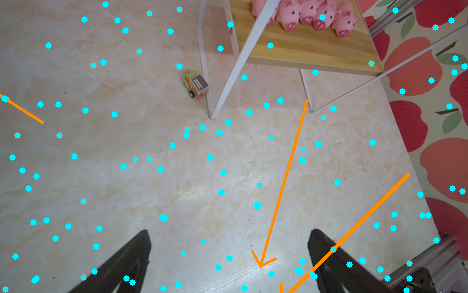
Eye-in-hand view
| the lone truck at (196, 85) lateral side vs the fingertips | left |
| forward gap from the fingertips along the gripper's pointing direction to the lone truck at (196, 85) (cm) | 25.2 |
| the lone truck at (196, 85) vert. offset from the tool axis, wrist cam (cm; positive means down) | -4.2 |
